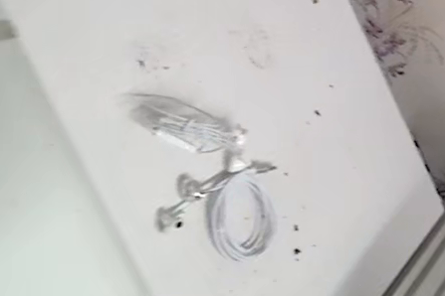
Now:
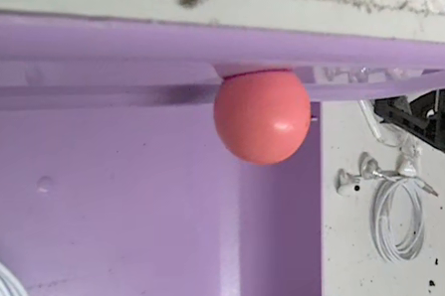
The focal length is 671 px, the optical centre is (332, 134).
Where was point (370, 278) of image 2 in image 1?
[229, 288]
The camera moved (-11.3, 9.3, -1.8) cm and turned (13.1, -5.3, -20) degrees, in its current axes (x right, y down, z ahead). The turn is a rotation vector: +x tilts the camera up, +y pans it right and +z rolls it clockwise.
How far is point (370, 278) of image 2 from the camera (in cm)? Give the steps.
Same point in image 1: (229, 288)
Lens distortion: small, but non-square pixels can throw off triangulation
Depth ≈ 49.1 cm
